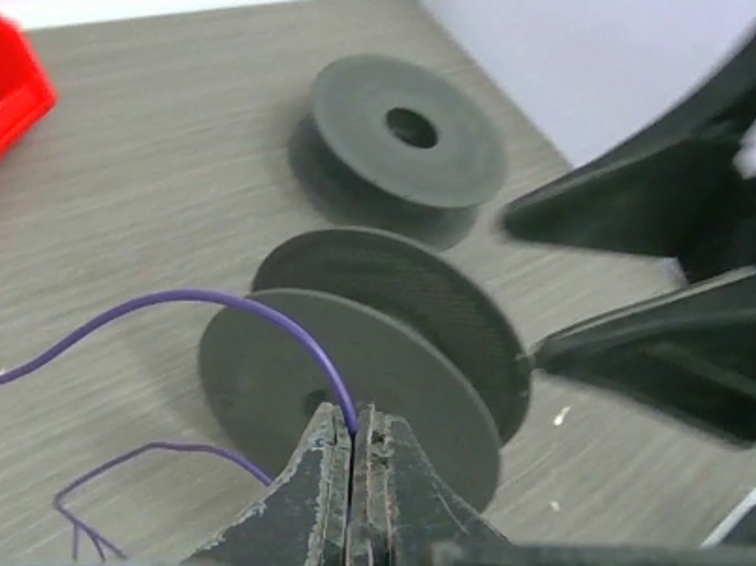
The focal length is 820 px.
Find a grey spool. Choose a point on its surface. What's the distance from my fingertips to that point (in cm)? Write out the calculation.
Where the fingertips would meet: at (360, 416), depth ≈ 14.9 cm
Grey spool: at (397, 153), depth ≈ 72.4 cm
Forward = object depth − fingertip depth = 72.4 − 14.9 = 57.5 cm
Right of the fingertips ≈ 2.1 cm
Down from the fingertips ≈ -16.3 cm
Straight-line distance = √(forward² + right² + down²) = √(57.5² + 2.1² + (-16.3)²) = 59.8 cm
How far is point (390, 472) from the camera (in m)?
0.105
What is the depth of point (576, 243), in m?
0.315
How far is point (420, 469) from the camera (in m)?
0.108
